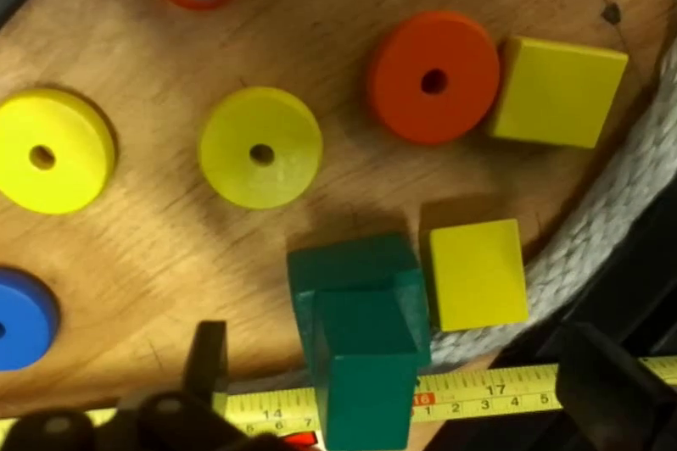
A grasp on the small yellow cube @ (x=561, y=77) requires a jaw opening of about 1.3 in.
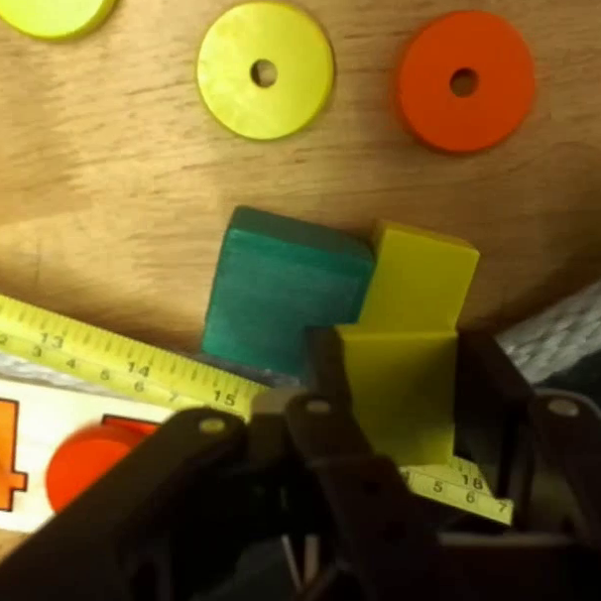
A grasp on the orange disc @ (x=465, y=71) requires a jaw opening of about 1.4 in.
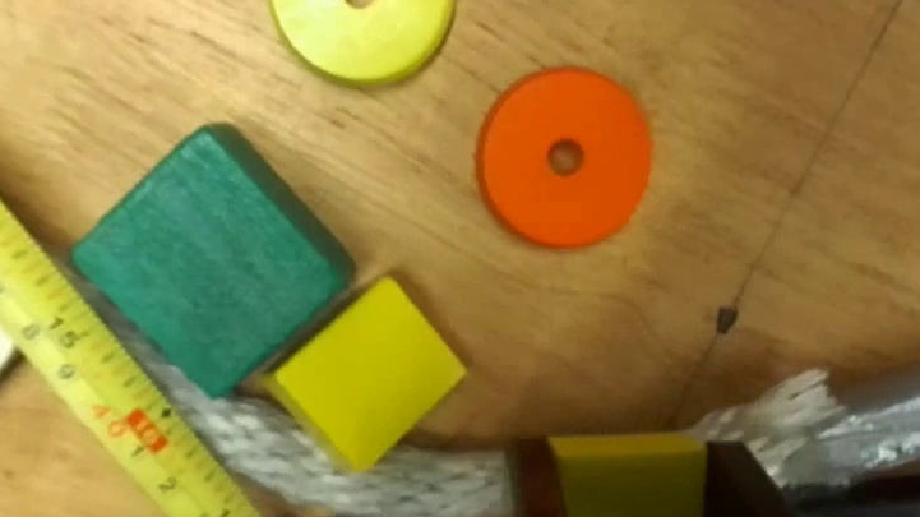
A grasp on the small yellow block @ (x=370, y=377) requires a jaw opening of about 1.3 in.
